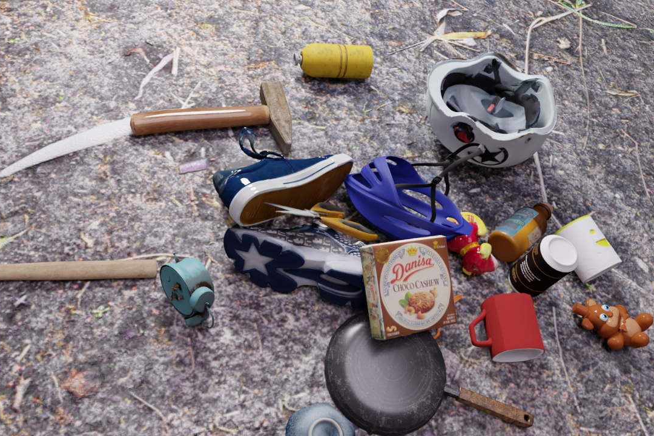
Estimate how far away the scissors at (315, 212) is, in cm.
92.1
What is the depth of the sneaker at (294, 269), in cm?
93.9
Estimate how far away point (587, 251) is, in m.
1.029
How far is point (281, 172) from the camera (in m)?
0.900
